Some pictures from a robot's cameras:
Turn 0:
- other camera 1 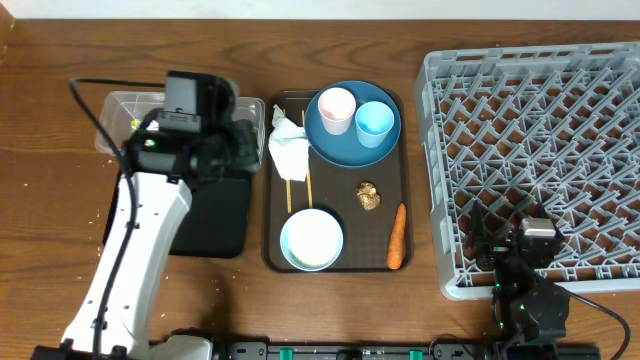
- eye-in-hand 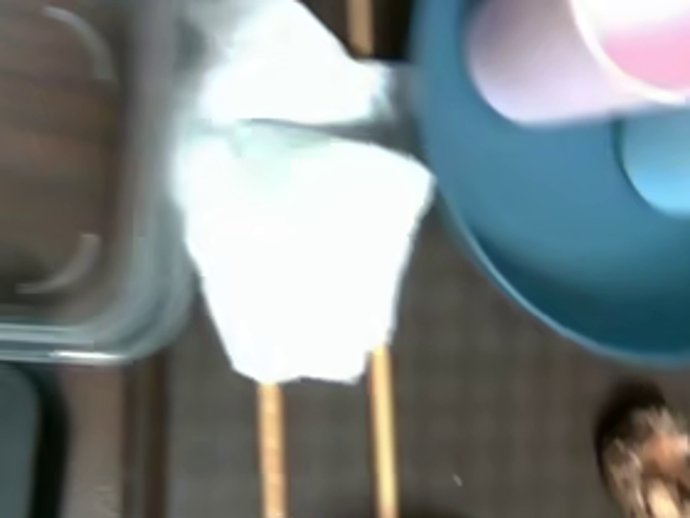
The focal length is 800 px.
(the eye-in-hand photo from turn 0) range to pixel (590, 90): 26.7 centimetres
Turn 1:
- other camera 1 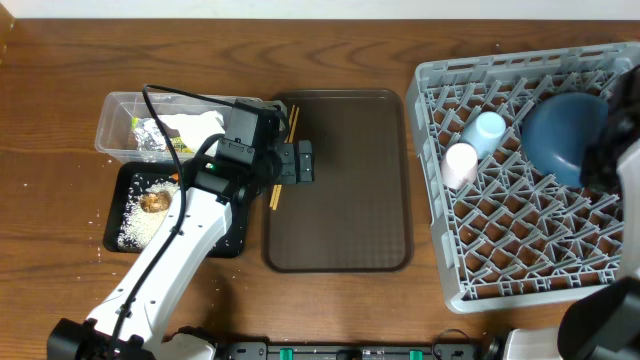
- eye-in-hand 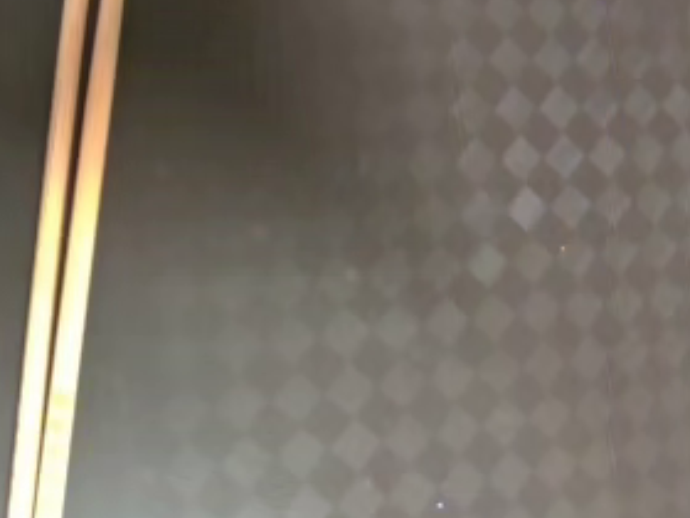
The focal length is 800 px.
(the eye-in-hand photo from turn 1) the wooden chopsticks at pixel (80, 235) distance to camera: 22.6 centimetres
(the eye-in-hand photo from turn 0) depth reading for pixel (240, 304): 27.4 centimetres
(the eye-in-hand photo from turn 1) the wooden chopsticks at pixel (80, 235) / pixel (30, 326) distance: 2.9 centimetres
